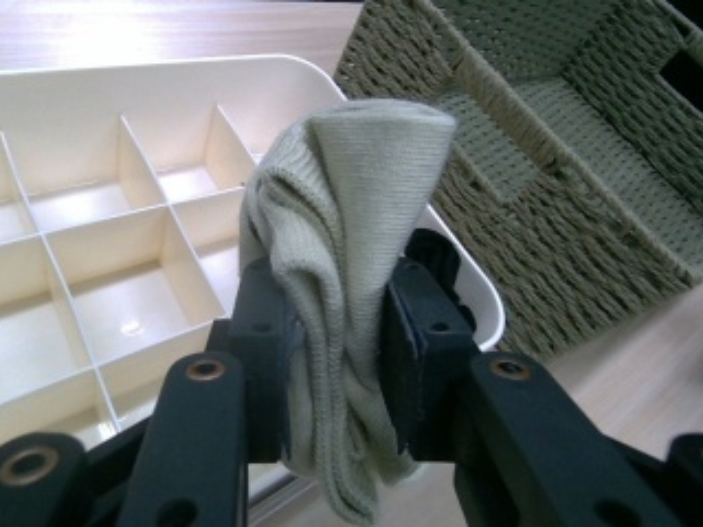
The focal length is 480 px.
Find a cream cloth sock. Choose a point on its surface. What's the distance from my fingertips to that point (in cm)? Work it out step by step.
Where the fingertips would meet: pixel (327, 295), depth ≈ 11.4 cm
Cream cloth sock: pixel (341, 183), depth ≈ 8.9 cm
Forward = object depth - fingertip depth = 8.9 - 11.4 = -2.5 cm
Right of the fingertips ≈ 0.1 cm
Down from the fingertips ≈ -2.2 cm
Total distance = √(forward² + right² + down²) = √((-2.5)² + 0.1² + (-2.2)²) = 3.3 cm
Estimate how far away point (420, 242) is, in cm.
23.2
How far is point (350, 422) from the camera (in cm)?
9.6
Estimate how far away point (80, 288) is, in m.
0.24
